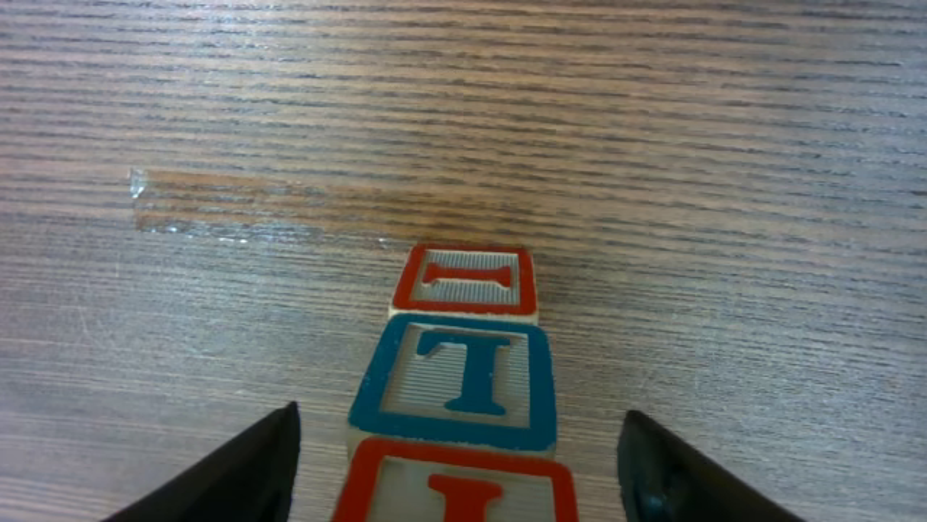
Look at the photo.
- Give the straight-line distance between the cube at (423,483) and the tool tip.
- 3.6 centimetres.
